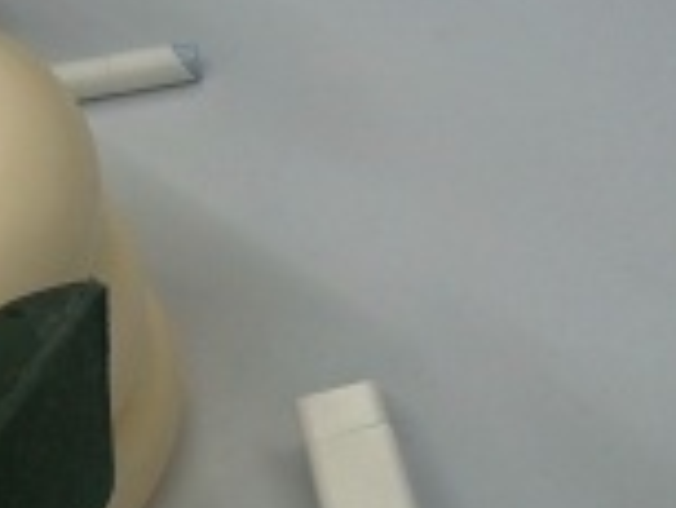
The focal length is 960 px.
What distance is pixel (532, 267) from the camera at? 25.0 centimeters
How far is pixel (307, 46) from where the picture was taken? 31.3 centimeters
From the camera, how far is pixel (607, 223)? 25.6 centimeters
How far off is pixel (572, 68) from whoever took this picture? 29.4 centimeters
